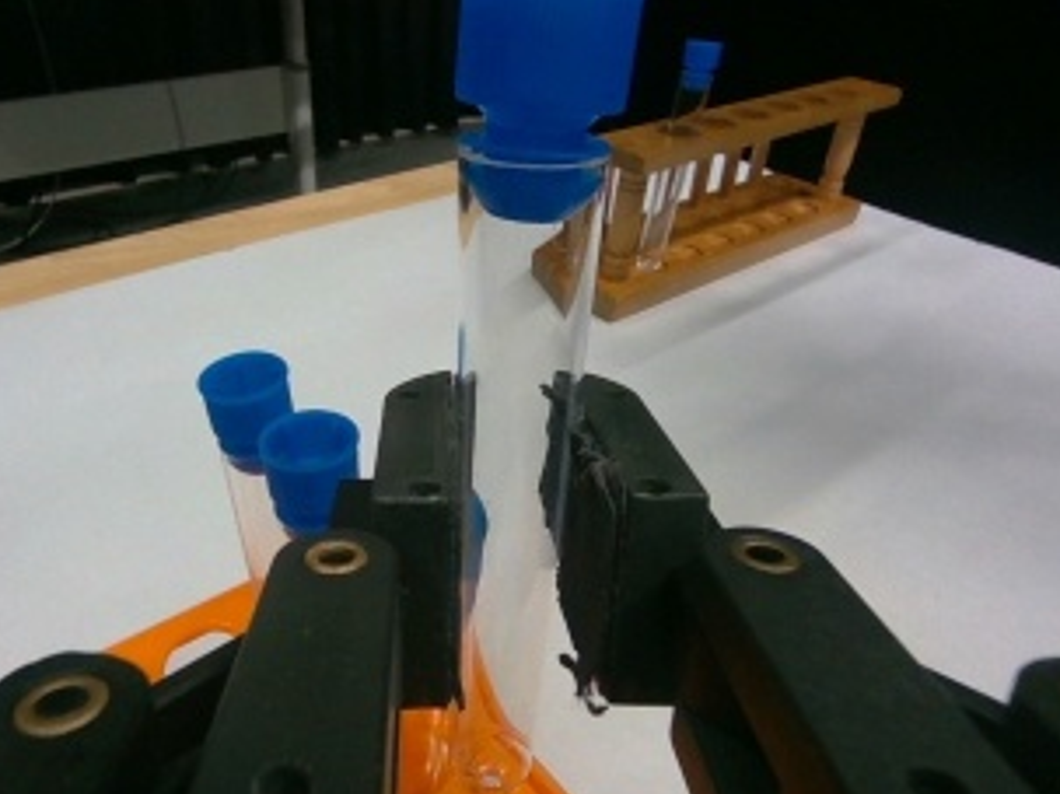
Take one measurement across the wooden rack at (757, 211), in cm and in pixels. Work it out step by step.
Physical span ≈ 9.1 cm
Edge pixels: (725, 105), (761, 255)
Span in the image = √((761 - 725)² + (255 - 105)²) = 154 px
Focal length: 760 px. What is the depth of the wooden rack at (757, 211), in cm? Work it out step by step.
Depth = focal length × physical span / span in the image = 760 × 9.1 / 154 = 44.9 cm
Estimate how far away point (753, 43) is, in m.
1.047
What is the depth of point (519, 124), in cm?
6.0
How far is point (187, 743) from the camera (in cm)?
6.6
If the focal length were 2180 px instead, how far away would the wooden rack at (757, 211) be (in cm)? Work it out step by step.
Depth = focal length × physical span / span in the image = 2180 × 9.1 / 154 = 128.8 cm
